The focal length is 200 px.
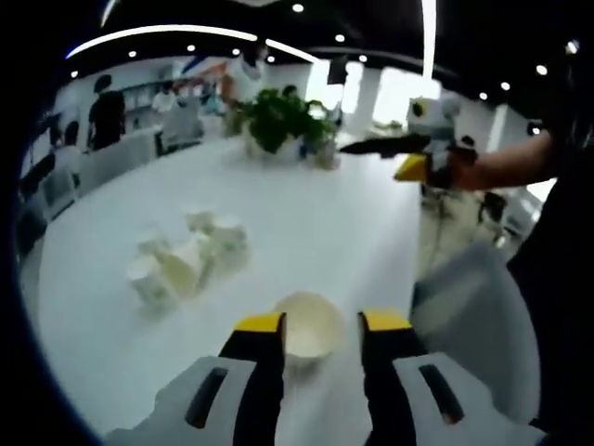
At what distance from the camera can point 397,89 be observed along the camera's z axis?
140.28 inches

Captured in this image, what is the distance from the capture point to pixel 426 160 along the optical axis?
0.596ft

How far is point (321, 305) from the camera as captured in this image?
0.189m

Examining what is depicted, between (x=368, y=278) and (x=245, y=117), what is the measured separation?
29.14 inches

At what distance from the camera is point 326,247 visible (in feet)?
1.263

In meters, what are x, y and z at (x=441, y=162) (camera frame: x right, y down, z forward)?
(0.152, -0.081, 0.198)

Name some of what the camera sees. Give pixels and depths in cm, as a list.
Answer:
- single cup [306,325]: 17.1 cm
- white counter [306,214]: 47.1 cm
- potted plant [278,121]: 60.8 cm

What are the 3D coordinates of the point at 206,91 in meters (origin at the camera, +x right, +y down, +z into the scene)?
(-2.531, -3.124, 3.175)

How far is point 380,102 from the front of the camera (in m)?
3.882

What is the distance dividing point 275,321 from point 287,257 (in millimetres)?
254

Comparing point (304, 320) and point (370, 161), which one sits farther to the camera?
point (370, 161)

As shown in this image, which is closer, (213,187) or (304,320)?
(304,320)

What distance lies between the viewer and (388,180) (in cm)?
77.6

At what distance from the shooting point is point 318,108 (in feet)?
2.205

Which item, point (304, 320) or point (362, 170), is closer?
point (304, 320)

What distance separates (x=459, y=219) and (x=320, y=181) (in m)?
2.710

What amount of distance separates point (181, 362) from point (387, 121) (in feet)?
16.535

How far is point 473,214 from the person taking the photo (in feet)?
8.643
